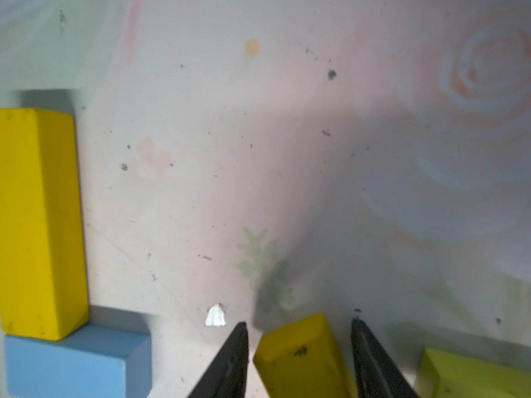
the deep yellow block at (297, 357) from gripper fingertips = 1.1 centimetres
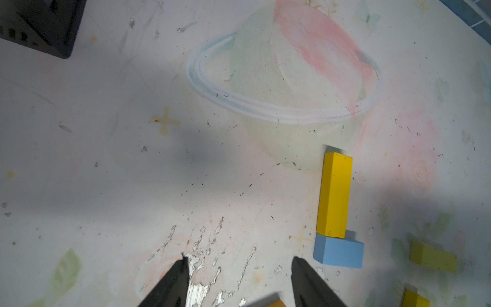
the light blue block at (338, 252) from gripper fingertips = 15.4 centimetres
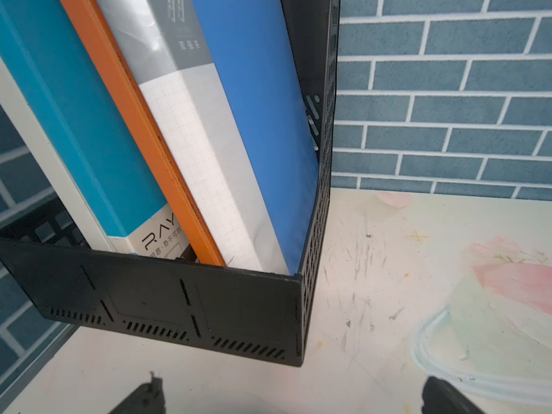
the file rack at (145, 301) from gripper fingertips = 17.5 centimetres
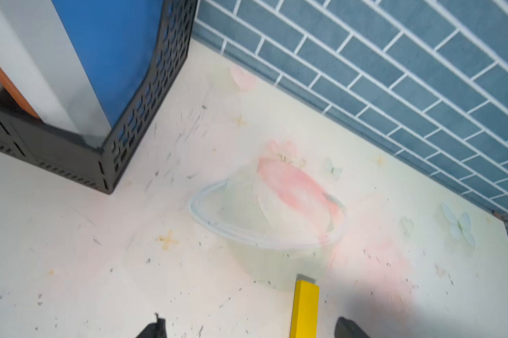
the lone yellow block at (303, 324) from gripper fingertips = 24.5 centimetres
